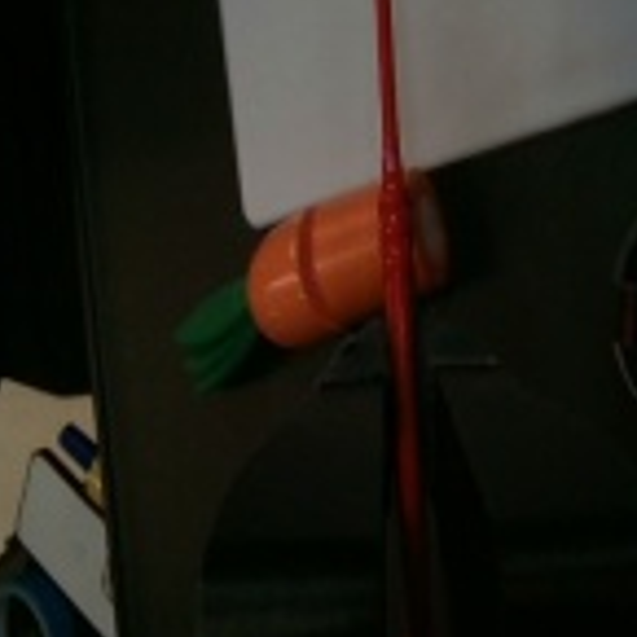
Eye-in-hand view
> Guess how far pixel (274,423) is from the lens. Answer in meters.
Approx. 0.30 m
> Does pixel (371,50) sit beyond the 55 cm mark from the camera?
No
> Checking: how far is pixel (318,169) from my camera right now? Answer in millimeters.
Approx. 281 mm
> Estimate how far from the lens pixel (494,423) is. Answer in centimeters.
Approx. 9 cm
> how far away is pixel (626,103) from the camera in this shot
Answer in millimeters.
Approx. 215 mm
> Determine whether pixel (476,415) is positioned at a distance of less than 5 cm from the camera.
No
